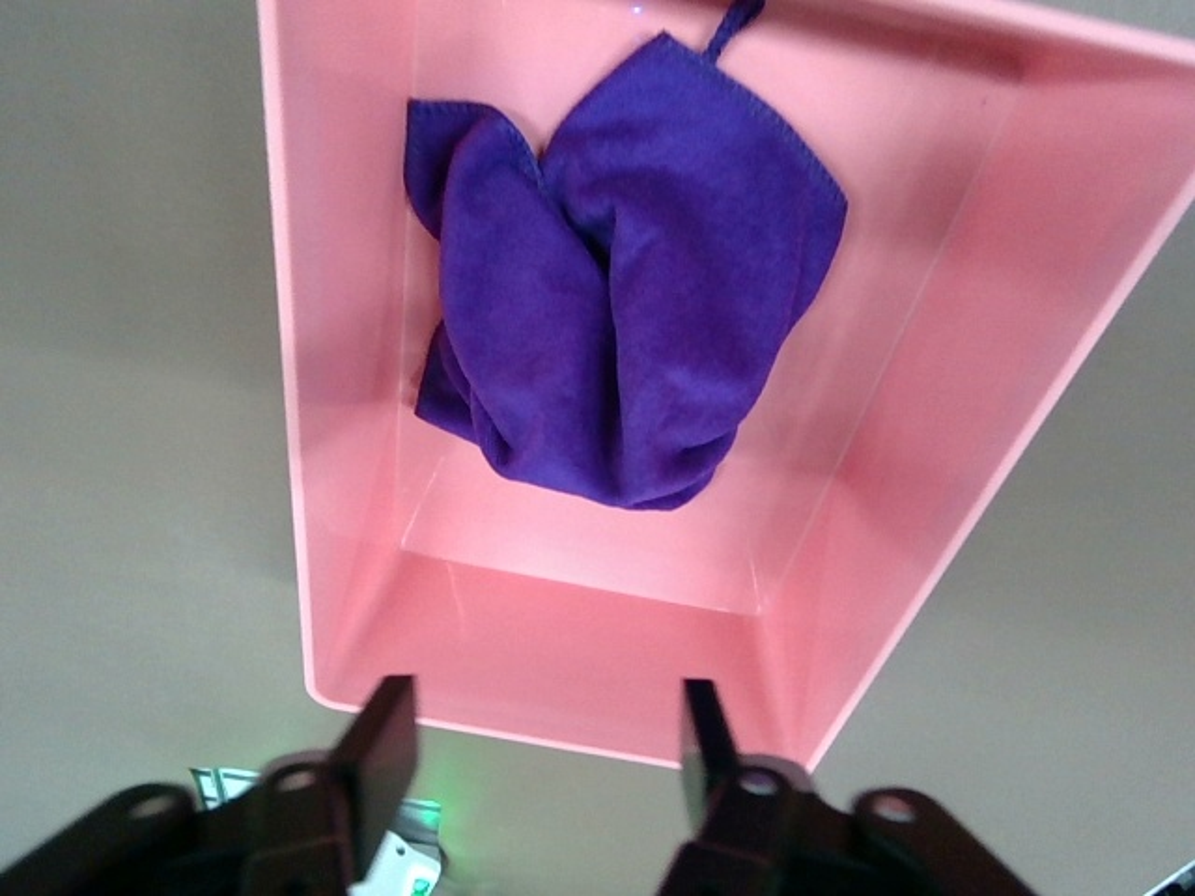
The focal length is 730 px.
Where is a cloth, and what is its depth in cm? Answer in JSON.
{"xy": [628, 271], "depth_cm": 27.4}
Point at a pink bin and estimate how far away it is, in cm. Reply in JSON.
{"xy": [1005, 144], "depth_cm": 26.8}
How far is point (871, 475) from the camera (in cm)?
32.9
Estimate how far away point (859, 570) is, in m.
0.324
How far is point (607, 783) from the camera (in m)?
0.539
